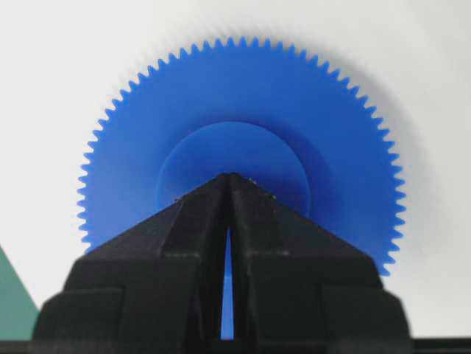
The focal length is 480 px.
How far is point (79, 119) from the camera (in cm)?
19.1
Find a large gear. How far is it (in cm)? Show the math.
Pixel: (252, 96)
Opposite edges: (97, 137), (392, 162)
Span in pixels = √((392 - 97)² + (162 - 137)²) = 296 px
Physical span ≈ 10.6 cm
Distance from the camera = focal length · physical span / span in pixels = 480 · 10.6 / 296 = 17.2 cm
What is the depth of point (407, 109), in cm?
16.9
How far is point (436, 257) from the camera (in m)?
0.172
